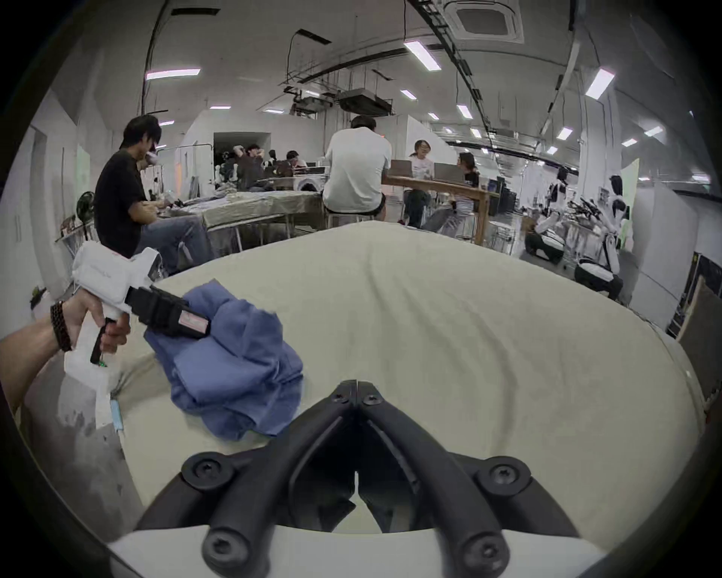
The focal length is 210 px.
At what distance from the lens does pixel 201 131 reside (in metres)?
3.584

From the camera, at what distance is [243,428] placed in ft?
0.553

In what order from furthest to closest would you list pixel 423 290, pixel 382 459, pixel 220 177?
pixel 220 177, pixel 423 290, pixel 382 459

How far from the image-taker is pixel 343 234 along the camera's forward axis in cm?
83.5

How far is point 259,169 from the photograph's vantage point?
116.12 inches

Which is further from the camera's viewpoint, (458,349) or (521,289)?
(521,289)

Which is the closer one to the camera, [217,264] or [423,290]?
[423,290]

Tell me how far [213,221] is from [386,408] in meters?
1.438

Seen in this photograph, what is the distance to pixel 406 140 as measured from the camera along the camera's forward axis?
5497 millimetres

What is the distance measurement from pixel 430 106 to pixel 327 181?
738.8 centimetres

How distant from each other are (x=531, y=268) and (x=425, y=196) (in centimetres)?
210.8

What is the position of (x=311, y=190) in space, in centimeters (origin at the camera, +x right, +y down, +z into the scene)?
(-59.1, -116.1, 231.0)

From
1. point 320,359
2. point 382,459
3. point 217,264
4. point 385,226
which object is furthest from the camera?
point 385,226

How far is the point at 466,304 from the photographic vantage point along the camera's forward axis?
1.340 ft

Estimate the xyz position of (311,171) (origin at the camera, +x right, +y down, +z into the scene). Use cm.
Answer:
(-61.9, -146.9, 236.1)

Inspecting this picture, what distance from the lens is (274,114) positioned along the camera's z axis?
486.9cm

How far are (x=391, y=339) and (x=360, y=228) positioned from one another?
706 millimetres

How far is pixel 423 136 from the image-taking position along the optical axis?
6.007m

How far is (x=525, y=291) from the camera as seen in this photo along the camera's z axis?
481mm

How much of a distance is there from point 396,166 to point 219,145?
5830 millimetres

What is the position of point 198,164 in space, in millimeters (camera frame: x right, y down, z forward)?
(-4304, -3297, 3947)

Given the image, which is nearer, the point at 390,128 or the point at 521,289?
the point at 521,289

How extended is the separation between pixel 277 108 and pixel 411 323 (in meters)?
7.893
